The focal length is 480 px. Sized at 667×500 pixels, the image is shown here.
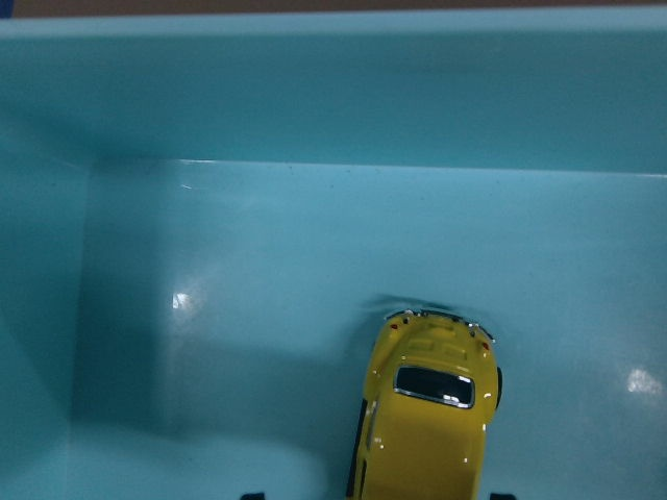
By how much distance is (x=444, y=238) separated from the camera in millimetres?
191

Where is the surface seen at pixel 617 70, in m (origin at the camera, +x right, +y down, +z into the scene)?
(0.065, -0.041, 0.110)

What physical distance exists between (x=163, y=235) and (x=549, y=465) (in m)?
0.182

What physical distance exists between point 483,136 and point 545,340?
8.2cm

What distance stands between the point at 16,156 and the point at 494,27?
0.175 meters

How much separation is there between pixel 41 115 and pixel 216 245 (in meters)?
0.080

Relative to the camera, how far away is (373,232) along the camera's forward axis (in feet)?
0.644

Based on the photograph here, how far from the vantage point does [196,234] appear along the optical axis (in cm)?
20.9

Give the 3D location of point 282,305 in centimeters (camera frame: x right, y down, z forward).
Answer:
(-2.1, 2.4, 20.1)

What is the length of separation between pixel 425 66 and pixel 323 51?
0.98 inches

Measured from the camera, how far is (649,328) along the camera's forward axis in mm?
177

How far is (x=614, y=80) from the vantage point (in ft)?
0.380

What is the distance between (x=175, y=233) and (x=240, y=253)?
3.1 centimetres

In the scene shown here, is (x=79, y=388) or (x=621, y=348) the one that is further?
(x=79, y=388)

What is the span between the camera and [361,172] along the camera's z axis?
0.200 m

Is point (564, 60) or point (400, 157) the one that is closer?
point (564, 60)

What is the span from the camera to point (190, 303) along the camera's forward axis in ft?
0.685

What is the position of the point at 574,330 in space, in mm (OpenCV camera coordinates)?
(91, 31, 181)

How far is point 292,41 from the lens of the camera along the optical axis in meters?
0.108

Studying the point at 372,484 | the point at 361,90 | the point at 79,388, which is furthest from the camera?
the point at 79,388

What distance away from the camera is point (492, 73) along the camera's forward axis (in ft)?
0.384

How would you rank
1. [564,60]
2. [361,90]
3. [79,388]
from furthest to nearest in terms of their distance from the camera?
[79,388] > [361,90] > [564,60]

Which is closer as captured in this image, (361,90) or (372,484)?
(361,90)
